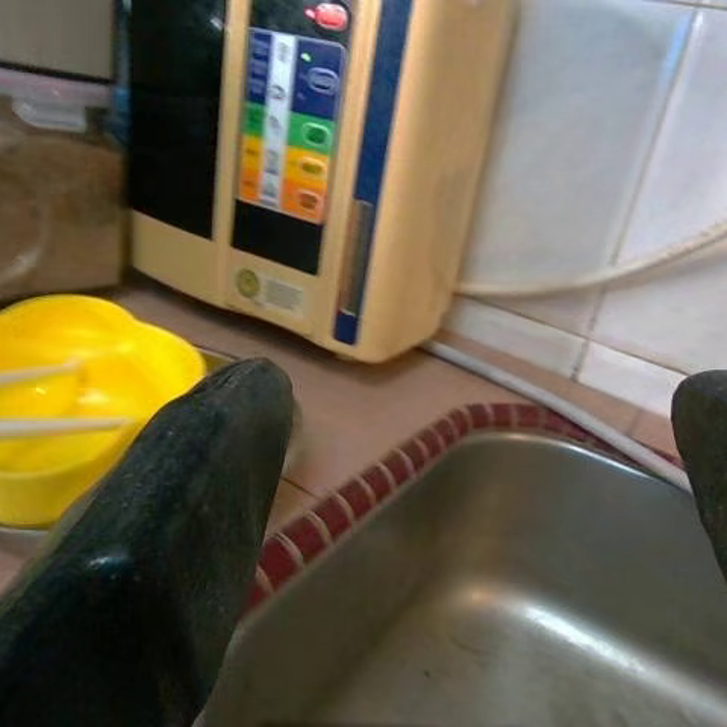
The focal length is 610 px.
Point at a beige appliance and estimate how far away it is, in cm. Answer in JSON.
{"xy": [311, 135], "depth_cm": 34.8}
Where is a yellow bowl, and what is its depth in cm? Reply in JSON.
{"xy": [137, 367], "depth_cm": 27.7}
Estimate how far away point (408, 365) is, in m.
0.436
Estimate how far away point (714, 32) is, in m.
0.392
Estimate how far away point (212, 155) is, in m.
0.381
